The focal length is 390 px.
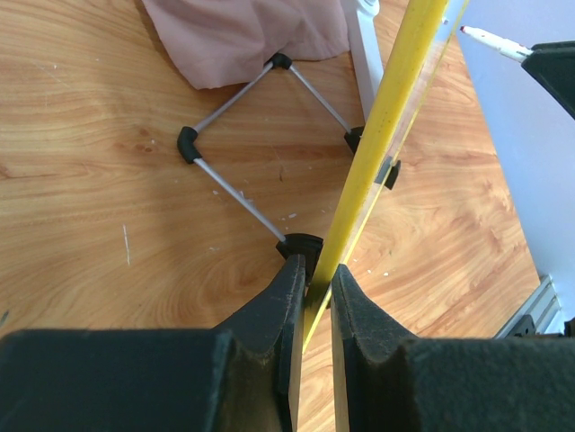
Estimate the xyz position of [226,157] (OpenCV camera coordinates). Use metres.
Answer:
(-0.044, -0.043, 0.288)

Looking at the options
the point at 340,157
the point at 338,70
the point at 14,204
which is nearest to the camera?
the point at 14,204

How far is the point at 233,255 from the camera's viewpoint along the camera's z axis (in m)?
0.269

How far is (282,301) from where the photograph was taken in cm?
9.9

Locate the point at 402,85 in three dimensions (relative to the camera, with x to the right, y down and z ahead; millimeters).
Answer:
(26, -29, 84)

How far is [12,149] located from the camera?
20.3 centimetres

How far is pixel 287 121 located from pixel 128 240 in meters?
0.174

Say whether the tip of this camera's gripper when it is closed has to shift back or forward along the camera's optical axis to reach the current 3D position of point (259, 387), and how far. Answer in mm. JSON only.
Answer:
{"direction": "back", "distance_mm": 100}

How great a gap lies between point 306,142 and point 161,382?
0.329 meters

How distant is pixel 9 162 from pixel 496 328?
22.00 inches

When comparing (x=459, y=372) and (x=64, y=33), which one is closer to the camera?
(x=459, y=372)

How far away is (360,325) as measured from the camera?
0.271 feet

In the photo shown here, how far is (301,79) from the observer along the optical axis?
36.8 cm

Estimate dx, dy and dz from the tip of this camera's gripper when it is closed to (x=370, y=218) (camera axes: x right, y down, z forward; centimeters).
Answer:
(7.2, -1.8, 23.7)

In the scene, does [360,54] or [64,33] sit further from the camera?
[360,54]

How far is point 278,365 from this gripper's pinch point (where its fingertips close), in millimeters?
86

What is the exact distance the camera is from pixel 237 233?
0.276 m

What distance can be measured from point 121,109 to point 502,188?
0.668 meters

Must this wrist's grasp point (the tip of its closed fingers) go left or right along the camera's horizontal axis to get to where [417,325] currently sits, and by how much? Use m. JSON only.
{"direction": "right", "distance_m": 0.122}

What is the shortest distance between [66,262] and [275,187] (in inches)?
6.10

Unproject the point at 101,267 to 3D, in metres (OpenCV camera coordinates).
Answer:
(-0.098, 0.027, 0.213)

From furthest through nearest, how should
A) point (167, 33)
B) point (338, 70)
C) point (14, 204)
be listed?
point (338, 70), point (167, 33), point (14, 204)

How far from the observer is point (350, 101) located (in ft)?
1.374

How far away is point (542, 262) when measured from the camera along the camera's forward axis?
740 mm

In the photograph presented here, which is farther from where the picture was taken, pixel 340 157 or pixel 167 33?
pixel 340 157

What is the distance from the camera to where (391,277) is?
0.381 meters

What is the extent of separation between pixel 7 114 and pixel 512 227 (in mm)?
719
